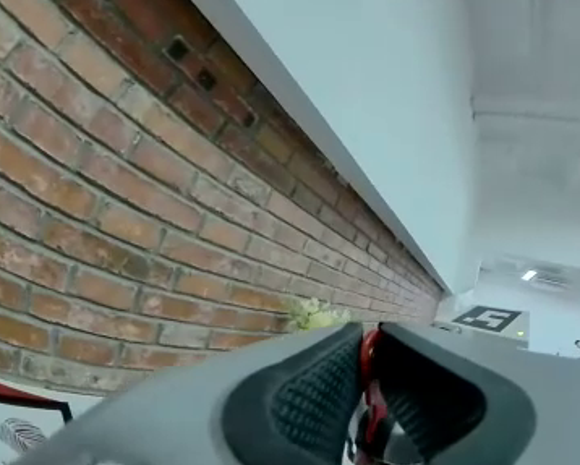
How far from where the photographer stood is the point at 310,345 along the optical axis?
3.59 inches

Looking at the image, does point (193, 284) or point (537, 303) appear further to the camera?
point (537, 303)

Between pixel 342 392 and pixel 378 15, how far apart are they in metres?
0.76

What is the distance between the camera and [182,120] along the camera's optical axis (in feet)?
1.40

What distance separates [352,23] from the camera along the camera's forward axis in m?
0.42

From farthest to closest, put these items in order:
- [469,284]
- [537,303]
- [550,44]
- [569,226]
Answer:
[537,303] > [469,284] > [569,226] > [550,44]

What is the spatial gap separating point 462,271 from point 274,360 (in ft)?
10.07

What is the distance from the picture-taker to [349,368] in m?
0.09

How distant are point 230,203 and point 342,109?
31.5 centimetres

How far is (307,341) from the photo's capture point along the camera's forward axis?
0.10m

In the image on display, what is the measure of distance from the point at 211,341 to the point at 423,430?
59.1 centimetres

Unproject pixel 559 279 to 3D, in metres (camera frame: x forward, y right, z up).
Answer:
(2.622, 4.579, -1.017)

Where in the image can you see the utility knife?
(366, 392)

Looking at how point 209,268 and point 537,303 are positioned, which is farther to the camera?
point 537,303

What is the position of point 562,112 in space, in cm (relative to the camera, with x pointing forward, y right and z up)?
(92.6, 192.4, 86.6)

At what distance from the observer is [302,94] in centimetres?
41.7

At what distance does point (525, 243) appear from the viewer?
1808 millimetres

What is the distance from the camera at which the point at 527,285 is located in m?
3.27
